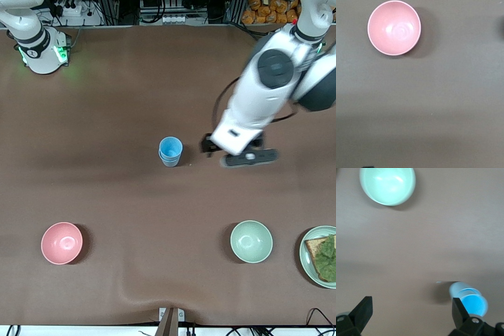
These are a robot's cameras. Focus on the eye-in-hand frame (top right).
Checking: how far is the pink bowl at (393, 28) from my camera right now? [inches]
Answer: ~25 in.
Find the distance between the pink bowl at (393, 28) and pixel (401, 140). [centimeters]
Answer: ~30 cm.
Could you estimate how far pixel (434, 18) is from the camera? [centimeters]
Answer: ~63 cm.
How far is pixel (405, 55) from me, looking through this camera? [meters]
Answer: ~0.65 m.
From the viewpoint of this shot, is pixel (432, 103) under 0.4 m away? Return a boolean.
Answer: False
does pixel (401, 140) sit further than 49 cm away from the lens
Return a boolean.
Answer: True
